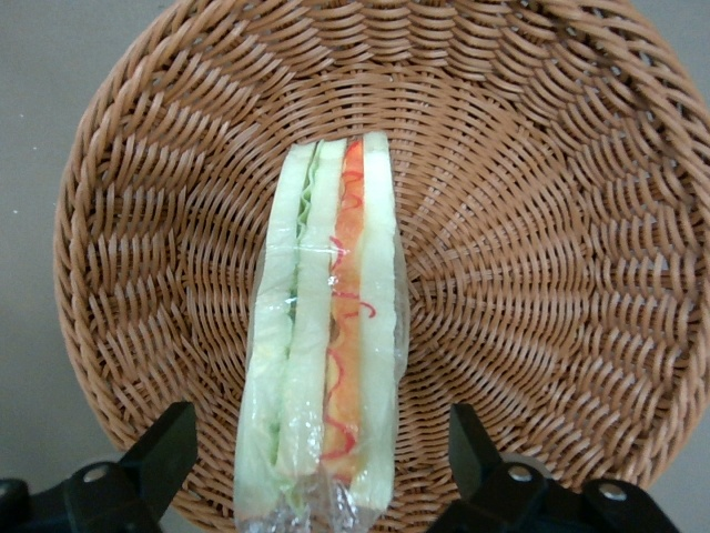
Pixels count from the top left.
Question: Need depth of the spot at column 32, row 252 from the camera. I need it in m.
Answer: 0.249 m.

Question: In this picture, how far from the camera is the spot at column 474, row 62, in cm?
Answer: 19.1 cm.

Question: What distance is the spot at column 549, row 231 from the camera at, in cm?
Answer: 21.2 cm.

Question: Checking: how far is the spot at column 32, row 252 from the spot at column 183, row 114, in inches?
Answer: 5.5 in.

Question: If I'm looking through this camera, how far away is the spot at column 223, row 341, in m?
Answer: 0.238 m.

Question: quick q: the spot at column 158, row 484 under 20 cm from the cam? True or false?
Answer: True.

